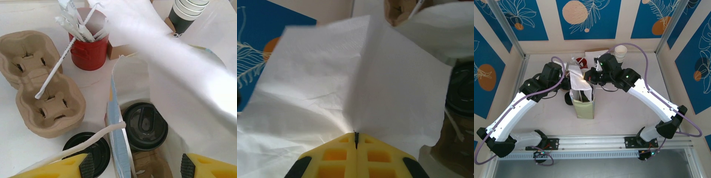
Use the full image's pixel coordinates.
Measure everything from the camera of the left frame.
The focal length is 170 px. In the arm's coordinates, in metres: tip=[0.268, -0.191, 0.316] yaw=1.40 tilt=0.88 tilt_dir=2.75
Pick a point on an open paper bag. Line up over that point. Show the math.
Open paper bag: at (118, 144)
Going straight down, the gripper lands at: (121, 164)
Error right in the image ≈ -0.003 m
Error up in the image ≈ 0.017 m
Image right, in the arm's axes = (cos(yaw), sin(yaw)) = (cos(1.40), sin(1.40)) = (0.170, 0.985)
Image up, in the arm's axes = (-sin(yaw), cos(yaw)) = (-0.985, 0.170)
Move = error right × image right + error up × image up = -0.003 × (0.170, 0.985) + 0.017 × (-0.985, 0.170) = (-0.017, 0.000) m
Target = tip + move = (0.268, -0.191) + (-0.017, 0.000) = (0.251, -0.191) m
Distance to move = √((-0.017)² + 0.000²) = 0.017 m
Already lined up (within 0.02 m)? 0.017 < 0.02, so yes
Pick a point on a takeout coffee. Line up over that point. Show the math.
Takeout coffee: at (144, 126)
Going straight down, the gripper lands at: (121, 164)
Error right in the image ≈ 0.062 m
Error up in the image ≈ 0.066 m
Image right, in the arm's axes = (cos(yaw), sin(yaw)) = (cos(1.40), sin(1.40)) = (0.170, 0.985)
Image up, in the arm's axes = (-sin(yaw), cos(yaw)) = (-0.985, 0.170)
Move = error right × image right + error up × image up = 0.062 × (0.170, 0.985) + 0.066 × (-0.985, 0.170) = (-0.054, 0.072) m
Target = tip + move = (0.268, -0.191) + (-0.054, 0.072) = (0.214, -0.119) m
Distance to move = √((-0.054)² + 0.072²) = 0.090 m
Already lined up (within 0.02 m)? 0.090 ≥ 0.02, so no
